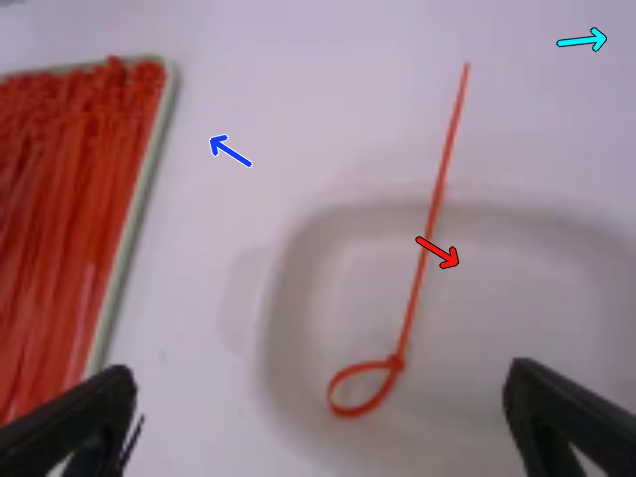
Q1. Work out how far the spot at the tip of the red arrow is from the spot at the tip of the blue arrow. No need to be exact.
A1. 8 inches

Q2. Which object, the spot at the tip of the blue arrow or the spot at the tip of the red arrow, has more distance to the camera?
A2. the spot at the tip of the blue arrow

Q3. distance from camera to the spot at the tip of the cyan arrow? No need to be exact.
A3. 9 inches

